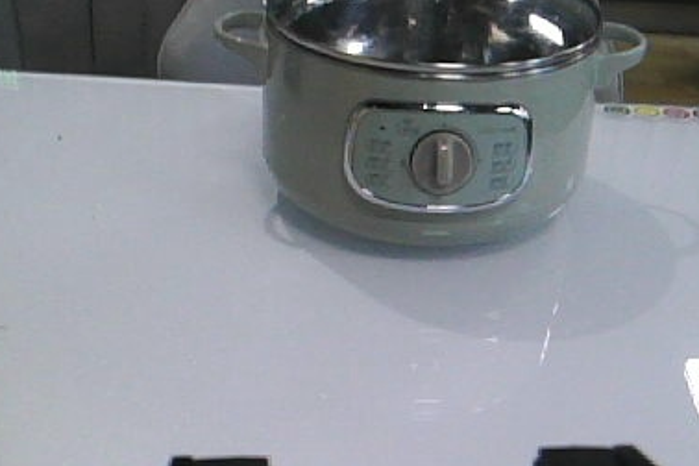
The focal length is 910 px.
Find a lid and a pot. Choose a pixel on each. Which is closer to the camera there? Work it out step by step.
Lid: pixel (431, 13), depth ≈ 63.0 cm
Pot: pixel (431, 78), depth ≈ 55.0 cm
Compare the depths: 55.0 < 63.0
Closer: pot
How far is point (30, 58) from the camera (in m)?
1.530
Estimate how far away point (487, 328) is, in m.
0.569
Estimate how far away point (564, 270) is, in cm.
63.1
